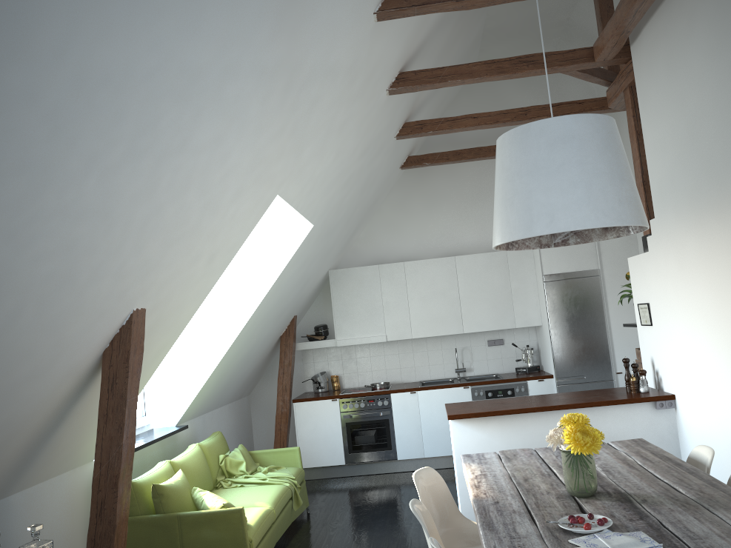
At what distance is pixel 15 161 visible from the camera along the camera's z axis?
1.98 meters

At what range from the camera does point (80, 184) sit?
2.35 m

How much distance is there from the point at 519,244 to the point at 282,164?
5.27ft

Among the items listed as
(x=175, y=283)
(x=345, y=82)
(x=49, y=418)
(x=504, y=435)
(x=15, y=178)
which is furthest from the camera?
(x=504, y=435)

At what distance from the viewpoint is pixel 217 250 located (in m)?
4.02

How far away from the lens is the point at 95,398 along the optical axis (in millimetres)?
3738

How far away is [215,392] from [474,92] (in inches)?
190

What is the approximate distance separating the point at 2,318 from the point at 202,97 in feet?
3.80

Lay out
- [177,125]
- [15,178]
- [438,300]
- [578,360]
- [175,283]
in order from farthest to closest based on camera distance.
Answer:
[438,300] → [578,360] → [175,283] → [177,125] → [15,178]

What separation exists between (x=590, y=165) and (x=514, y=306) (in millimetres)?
4949

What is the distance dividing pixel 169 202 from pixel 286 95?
0.90 m

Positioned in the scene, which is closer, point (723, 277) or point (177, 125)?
point (177, 125)

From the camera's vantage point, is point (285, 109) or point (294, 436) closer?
point (285, 109)

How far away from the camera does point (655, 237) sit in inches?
192

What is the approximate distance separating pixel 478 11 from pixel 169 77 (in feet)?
15.7

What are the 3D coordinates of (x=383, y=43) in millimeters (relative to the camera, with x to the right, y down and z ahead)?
(120, -1556, 4421)

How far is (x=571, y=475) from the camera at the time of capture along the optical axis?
2959 millimetres

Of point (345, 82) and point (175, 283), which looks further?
point (345, 82)

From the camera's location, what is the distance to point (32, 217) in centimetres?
222

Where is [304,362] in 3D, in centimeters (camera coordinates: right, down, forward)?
(-76, 111, 822)

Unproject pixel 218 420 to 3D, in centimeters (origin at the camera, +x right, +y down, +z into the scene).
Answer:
(-156, 155, 699)

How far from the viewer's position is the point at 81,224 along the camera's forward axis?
2512 millimetres

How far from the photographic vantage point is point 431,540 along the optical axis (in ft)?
8.36
